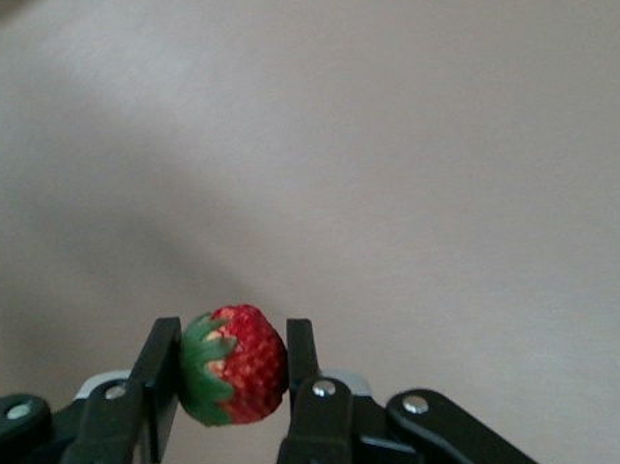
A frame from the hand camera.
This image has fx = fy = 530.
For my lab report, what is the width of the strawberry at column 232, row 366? 2.8 cm, roughly.
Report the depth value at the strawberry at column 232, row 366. I'd estimate 13.1 cm.
